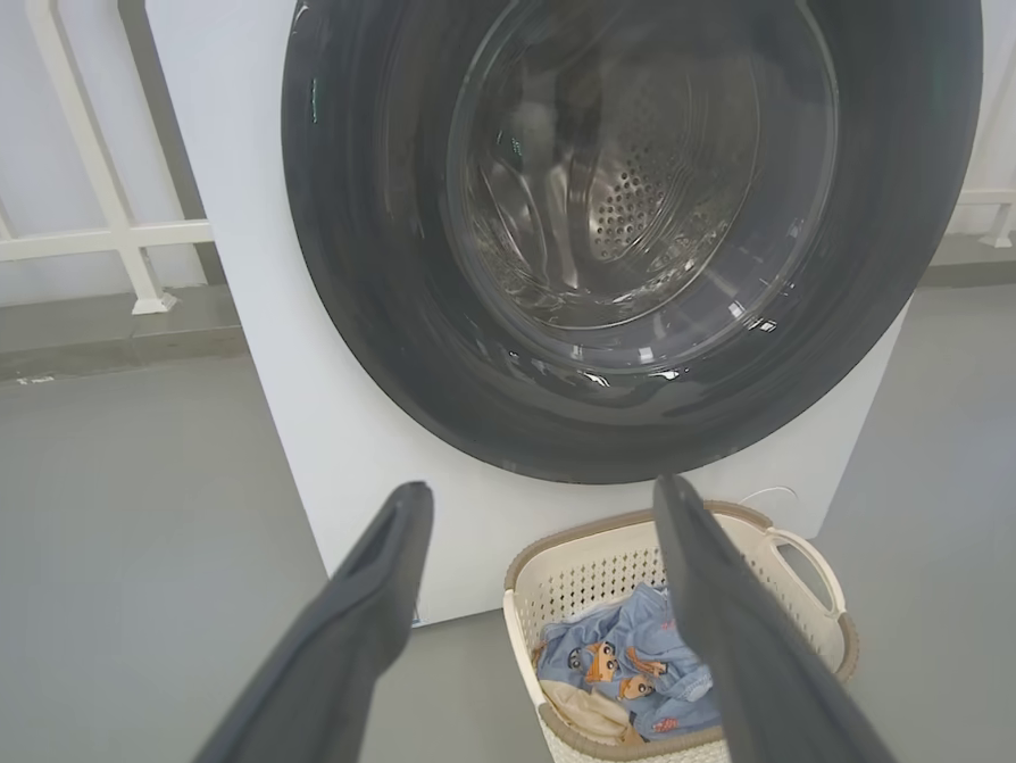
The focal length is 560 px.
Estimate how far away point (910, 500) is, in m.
0.797
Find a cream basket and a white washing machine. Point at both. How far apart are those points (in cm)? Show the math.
Cream basket: at (581, 570), depth ≈ 58.1 cm
White washing machine: at (581, 208), depth ≈ 44.9 cm
Difference across the image ≈ 33.2 cm
Depth difference = 58.1 - 44.9 = 13.2 cm
Distance = √(difference across the image² + depth difference²) = √(33.2² + 13.2²) = 35.7 cm
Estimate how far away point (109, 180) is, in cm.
90.3
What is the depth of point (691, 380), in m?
0.486
